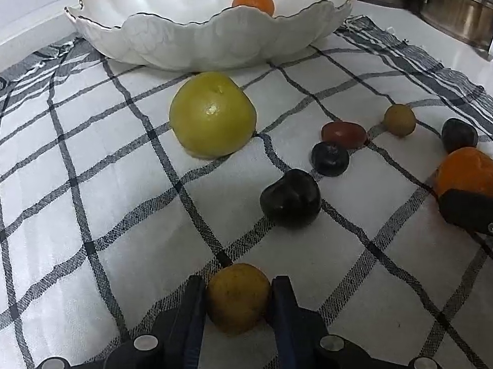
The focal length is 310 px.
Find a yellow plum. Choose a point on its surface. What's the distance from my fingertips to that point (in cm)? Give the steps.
Where the fingertips would meet: pixel (237, 287), depth ≈ 13.1 cm
Yellow plum: pixel (239, 298), depth ≈ 10.7 cm
Forward = object depth - fingertip depth = 10.7 - 13.1 = -2.4 cm
Right of the fingertips ≈ 0.1 cm
Down from the fingertips ≈ -0.2 cm
Straight-line distance = √(forward² + right² + down²) = √((-2.4)² + 0.1² + (-0.2)²) = 2.4 cm
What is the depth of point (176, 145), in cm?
19.1
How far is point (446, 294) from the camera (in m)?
0.12
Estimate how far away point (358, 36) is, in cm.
30.6
